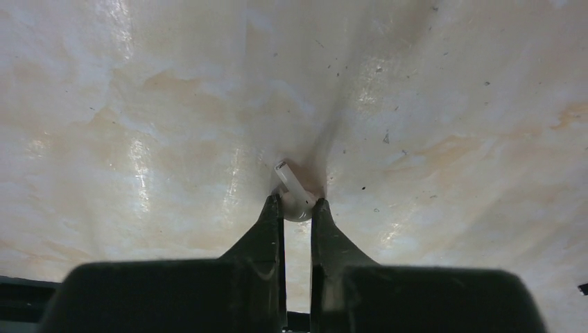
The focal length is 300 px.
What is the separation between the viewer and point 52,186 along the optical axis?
146 millimetres

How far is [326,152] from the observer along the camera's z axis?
130 mm

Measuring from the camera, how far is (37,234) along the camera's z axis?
172mm

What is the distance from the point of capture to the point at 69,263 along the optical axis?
0.194 m

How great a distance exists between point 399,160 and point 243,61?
0.078 meters

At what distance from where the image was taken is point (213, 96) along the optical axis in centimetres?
11.2

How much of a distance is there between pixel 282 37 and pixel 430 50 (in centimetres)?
5.0

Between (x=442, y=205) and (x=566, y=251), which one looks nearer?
(x=442, y=205)

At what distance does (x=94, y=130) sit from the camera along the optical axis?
4.83 inches

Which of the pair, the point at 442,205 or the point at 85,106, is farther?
the point at 442,205

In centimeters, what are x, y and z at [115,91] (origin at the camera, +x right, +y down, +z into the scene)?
(-6.9, -2.8, 11.1)

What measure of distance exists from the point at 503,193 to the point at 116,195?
0.193 m

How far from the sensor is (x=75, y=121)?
120 mm

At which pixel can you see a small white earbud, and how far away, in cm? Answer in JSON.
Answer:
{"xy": [287, 180], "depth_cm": 13.7}

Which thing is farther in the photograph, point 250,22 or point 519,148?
point 519,148

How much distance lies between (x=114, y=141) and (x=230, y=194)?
55mm

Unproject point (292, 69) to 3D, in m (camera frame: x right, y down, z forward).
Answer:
(-0.002, -0.034, 0.105)

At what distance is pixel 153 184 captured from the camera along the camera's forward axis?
0.144 m
